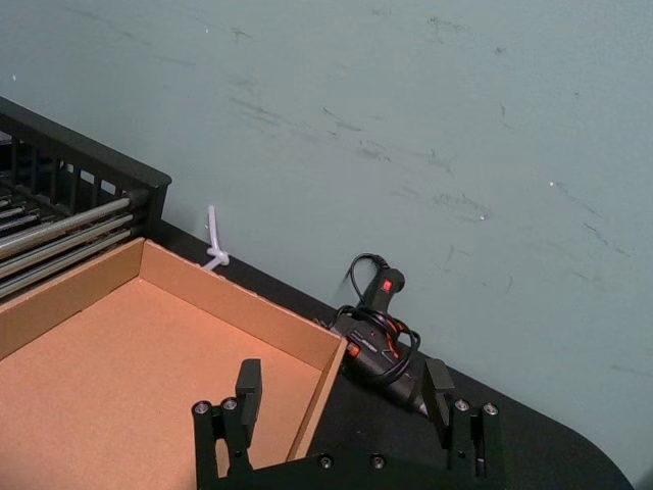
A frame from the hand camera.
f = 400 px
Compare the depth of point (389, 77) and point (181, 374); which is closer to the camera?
Point (181, 374)

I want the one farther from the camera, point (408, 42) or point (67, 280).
Point (408, 42)

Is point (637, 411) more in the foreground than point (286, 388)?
No

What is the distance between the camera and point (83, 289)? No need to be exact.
30 centimeters

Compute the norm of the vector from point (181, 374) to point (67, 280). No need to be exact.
10 centimeters

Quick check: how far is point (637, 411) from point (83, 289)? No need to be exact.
51 centimeters

